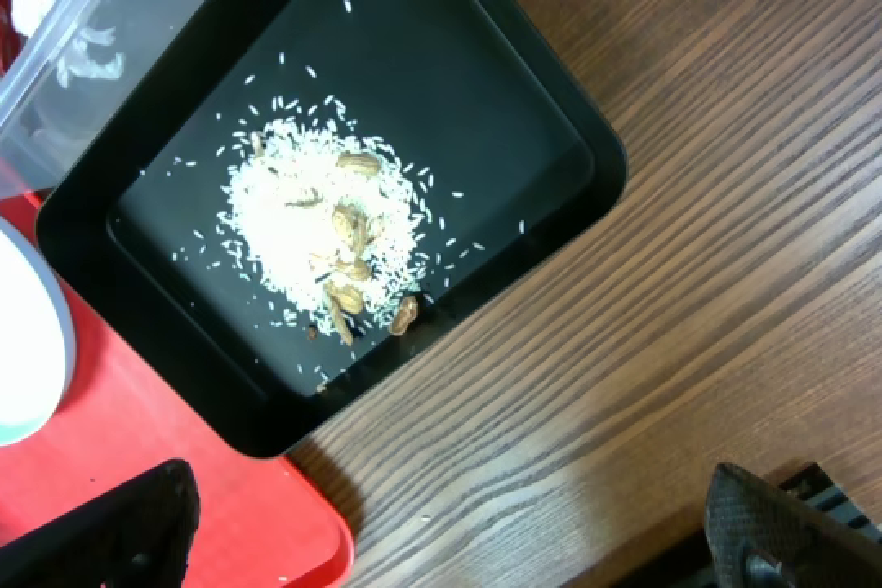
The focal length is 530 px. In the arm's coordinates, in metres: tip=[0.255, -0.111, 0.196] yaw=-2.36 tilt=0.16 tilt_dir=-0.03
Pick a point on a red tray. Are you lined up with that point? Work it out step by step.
Red tray: pixel (271, 539)
Spot straight below the gripper: (495, 242)
Gap right in the image: about -0.154 m
Gap up in the image: about -0.226 m
Image right, in the arm's axes = (cos(yaw), sin(yaw)) = (cos(-2.36), sin(-2.36)) = (-0.710, -0.704)
Image up, in the arm's axes = (-sin(yaw), cos(yaw)) = (0.704, -0.710)
Move = gap right * image right + gap up * image up = -0.154 * (-0.710, -0.704) + (-0.226) * (0.704, -0.710) = (-0.050, 0.269) m
New position = tip + move = (0.255, -0.111) + (-0.050, 0.269) = (0.205, 0.158) m
Length of the move = sqrt((-0.050)^2 + 0.269^2) = 0.274 m
Lined up (within 0.02 m)? 0.274 >= 0.02, so no
